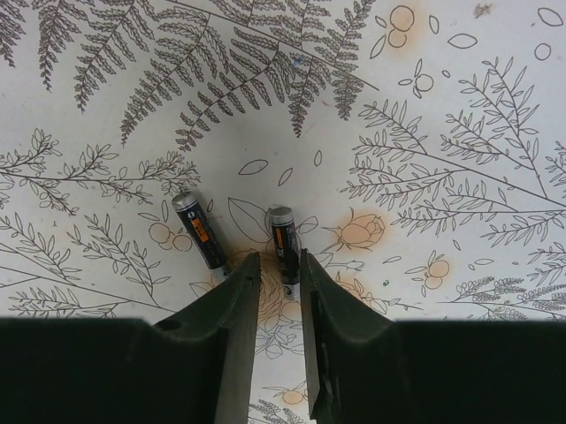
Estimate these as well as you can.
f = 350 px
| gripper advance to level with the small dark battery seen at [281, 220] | 1 cm. |
